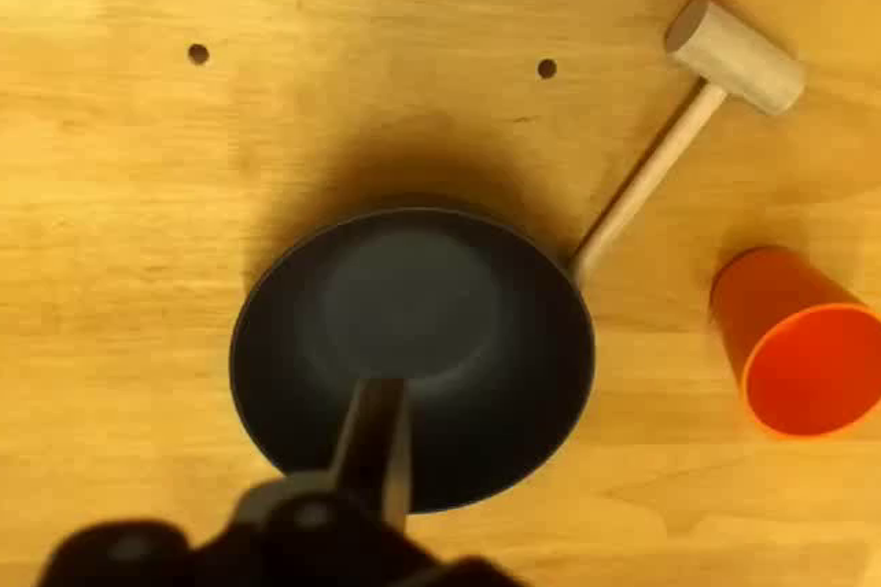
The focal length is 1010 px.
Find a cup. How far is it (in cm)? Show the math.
Location: (811, 347)
Endpoints: (713, 285), (869, 410)
Span in pixels = √((869 - 713)² + (410 - 285)²) = 200 px
Actual span ≈ 10.2 cm
Depth = focal length × actual span / span in pixels = 1010 × 10.2 / 200 = 51.5 cm
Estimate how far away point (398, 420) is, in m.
0.142
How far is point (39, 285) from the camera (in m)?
0.506
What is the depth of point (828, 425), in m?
0.518
